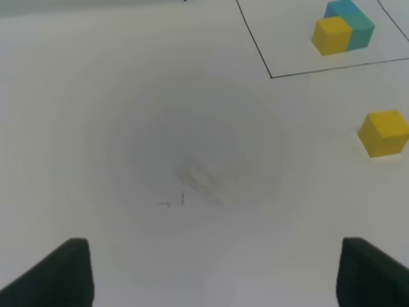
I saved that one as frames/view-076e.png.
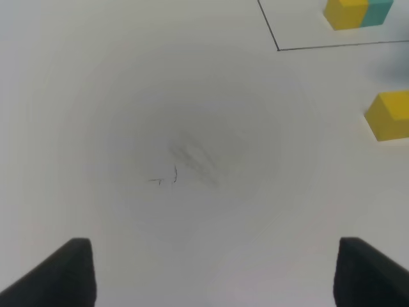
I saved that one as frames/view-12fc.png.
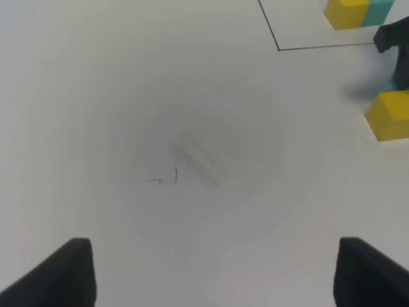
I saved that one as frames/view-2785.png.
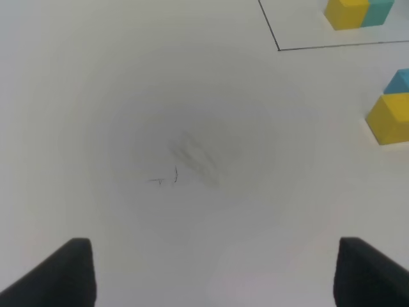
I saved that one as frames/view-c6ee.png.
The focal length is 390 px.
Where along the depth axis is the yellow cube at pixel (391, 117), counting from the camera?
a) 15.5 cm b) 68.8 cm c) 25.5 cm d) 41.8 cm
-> d)
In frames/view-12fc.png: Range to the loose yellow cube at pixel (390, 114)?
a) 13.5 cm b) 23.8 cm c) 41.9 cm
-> c)
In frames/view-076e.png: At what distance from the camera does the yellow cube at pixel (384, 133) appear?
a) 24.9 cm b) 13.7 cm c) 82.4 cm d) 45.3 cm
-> d)
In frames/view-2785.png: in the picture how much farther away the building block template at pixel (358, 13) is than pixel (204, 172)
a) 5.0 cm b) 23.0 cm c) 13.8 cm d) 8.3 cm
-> c)
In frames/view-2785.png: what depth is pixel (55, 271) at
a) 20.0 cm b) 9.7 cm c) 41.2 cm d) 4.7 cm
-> b)
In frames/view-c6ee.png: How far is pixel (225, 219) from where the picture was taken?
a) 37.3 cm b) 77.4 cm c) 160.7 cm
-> a)
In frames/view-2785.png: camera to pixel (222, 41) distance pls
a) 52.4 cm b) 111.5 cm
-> a)
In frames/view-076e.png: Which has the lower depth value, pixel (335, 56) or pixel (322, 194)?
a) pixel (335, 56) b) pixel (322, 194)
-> b)
